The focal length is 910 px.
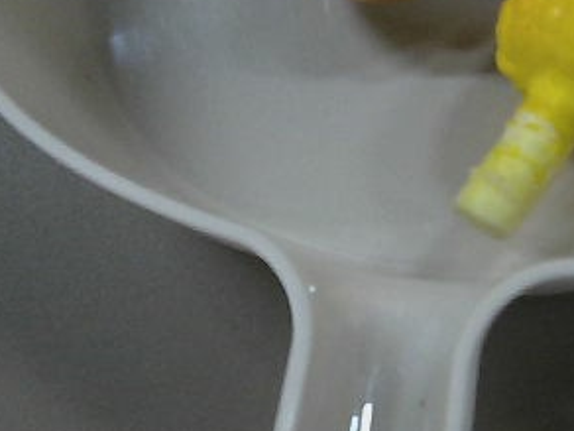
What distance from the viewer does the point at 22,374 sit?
8.94 inches

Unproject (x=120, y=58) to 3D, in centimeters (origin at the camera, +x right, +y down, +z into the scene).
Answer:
(-4.0, -3.8, 23.7)

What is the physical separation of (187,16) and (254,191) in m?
0.05

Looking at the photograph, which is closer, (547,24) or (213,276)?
(547,24)

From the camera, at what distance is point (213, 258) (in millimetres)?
226

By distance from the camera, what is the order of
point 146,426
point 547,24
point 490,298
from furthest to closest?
point 146,426, point 547,24, point 490,298

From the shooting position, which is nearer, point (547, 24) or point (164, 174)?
point (547, 24)

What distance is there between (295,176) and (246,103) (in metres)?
0.02

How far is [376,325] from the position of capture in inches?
6.25

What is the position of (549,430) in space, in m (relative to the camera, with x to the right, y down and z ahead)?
(0.060, 0.049, 0.200)

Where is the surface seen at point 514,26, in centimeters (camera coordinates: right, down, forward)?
(4.6, -3.9, 18.8)

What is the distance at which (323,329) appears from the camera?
15.7 centimetres

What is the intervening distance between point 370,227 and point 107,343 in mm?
69

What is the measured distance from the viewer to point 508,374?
0.20 meters

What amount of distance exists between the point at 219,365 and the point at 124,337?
24 mm

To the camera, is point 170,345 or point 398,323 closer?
point 398,323

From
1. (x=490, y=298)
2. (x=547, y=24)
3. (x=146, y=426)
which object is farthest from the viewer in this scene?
(x=146, y=426)

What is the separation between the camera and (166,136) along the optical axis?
0.23m

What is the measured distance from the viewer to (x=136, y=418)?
219 mm

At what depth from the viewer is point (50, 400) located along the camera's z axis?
0.735 ft

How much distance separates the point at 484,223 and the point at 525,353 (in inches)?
1.44

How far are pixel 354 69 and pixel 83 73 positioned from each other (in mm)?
64

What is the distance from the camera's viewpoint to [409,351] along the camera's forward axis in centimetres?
15.5
